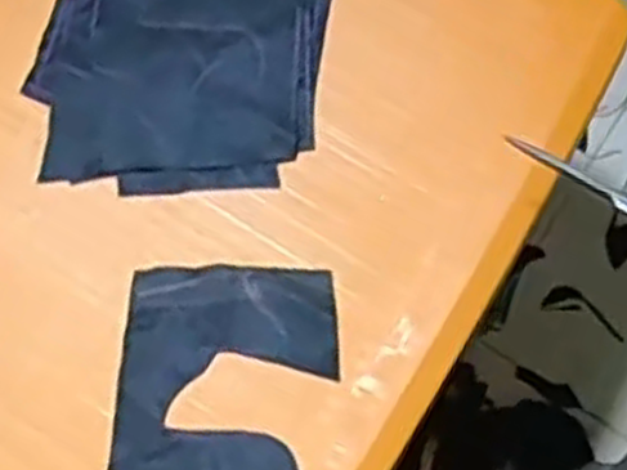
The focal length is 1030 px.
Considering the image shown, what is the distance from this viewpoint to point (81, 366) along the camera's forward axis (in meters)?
0.708

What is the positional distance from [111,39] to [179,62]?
0.054 metres

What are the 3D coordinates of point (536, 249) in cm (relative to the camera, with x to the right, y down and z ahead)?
(31.5, 1.9, 143.6)

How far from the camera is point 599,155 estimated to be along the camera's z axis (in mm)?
1462

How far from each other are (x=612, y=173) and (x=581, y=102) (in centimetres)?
75.2

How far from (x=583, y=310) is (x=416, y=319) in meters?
0.788

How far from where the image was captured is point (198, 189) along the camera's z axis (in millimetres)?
733

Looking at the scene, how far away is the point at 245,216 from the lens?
2.381ft

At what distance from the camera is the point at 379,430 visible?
2.243 ft

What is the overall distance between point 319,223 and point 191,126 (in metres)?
0.117

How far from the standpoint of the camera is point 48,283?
28.60 inches

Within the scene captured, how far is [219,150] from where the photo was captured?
734 millimetres

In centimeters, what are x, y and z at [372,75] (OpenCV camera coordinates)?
(4.3, -11.7, 74.1)

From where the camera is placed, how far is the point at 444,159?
0.730 meters

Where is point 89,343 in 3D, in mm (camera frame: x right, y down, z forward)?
(-150, 71, 713)

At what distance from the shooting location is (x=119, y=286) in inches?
28.40
